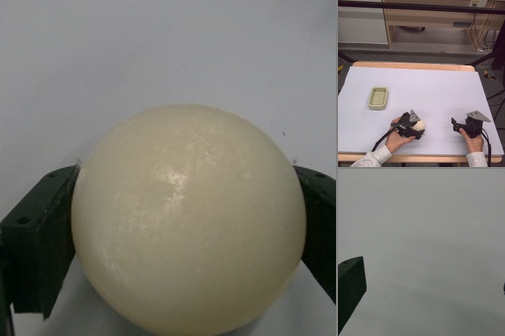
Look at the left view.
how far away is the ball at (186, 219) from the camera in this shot 7.1 cm.
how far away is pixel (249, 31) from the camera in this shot 15.6 cm.
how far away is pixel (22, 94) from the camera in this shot 13.4 cm.
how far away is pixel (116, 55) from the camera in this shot 14.6 cm.
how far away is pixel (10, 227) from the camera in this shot 6.4 cm.
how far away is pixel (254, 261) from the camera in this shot 7.1 cm.
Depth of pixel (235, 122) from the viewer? 8.5 cm.
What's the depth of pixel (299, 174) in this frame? 9.2 cm.
